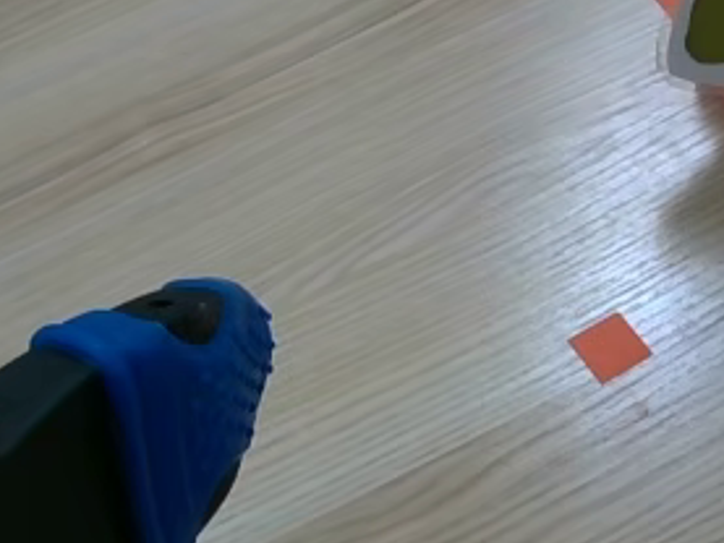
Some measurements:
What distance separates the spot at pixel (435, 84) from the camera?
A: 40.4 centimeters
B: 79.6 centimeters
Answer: A
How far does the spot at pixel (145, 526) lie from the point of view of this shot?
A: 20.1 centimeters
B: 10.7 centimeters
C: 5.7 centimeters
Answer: B
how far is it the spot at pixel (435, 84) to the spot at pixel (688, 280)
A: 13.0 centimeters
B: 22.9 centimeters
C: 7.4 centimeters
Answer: A
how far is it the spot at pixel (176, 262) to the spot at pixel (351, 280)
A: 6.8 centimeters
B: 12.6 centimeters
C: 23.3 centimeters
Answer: A
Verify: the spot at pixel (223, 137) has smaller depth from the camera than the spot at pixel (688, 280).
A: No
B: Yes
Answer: A
